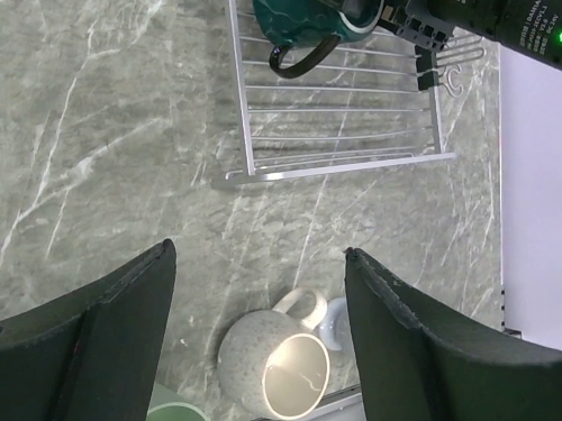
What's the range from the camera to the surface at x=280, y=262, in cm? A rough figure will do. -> 49 cm
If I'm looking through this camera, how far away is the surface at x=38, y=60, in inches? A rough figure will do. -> 14 in
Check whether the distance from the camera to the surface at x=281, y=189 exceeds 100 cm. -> no
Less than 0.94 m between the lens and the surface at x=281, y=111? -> yes
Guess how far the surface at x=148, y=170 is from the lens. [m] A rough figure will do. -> 0.40 m
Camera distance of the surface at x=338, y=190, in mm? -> 550 mm
